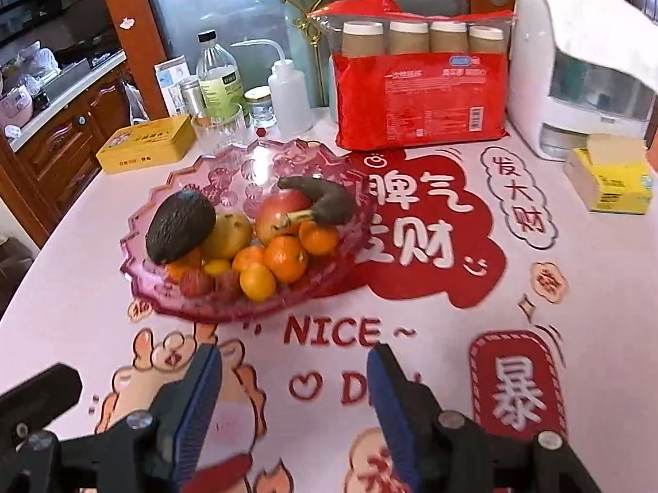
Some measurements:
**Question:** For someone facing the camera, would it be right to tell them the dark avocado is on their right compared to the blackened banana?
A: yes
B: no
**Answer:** A

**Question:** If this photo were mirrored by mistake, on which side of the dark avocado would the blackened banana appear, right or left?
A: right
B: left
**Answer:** B

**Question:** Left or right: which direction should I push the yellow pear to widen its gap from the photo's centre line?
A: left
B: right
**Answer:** A

